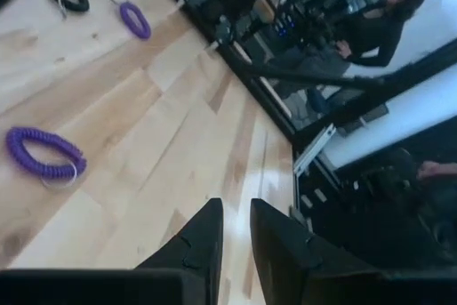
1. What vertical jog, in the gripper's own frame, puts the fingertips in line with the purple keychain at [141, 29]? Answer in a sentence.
The gripper should go 9.7 cm up.
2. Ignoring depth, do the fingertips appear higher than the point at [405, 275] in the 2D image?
Yes.
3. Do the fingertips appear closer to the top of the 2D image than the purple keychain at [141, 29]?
No.
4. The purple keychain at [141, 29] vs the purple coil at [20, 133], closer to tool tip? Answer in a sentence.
The purple coil is the nearer one.
